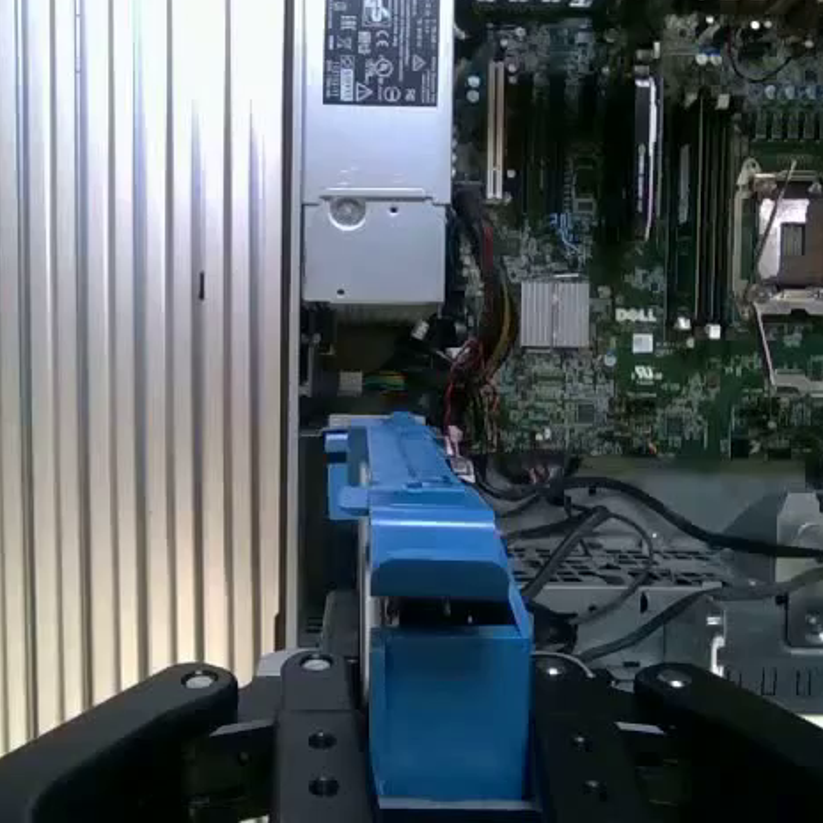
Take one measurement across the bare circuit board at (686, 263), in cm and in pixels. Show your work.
Physical size ≈ 28.0 cm
Endpoints: (686, 16), (686, 454)
Size in the image = 454 - 16 = 438 px
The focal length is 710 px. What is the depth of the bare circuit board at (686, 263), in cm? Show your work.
Depth = focal length * physical size / size in the image = 710 * 28.0 / 438 = 45.4 cm
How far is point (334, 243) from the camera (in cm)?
30.9
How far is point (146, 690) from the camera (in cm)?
9.8
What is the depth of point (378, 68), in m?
0.308
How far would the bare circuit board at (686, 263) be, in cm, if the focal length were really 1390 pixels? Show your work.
Depth = focal length * physical size / size in the image = 1390 * 28.0 / 438 = 88.9 cm
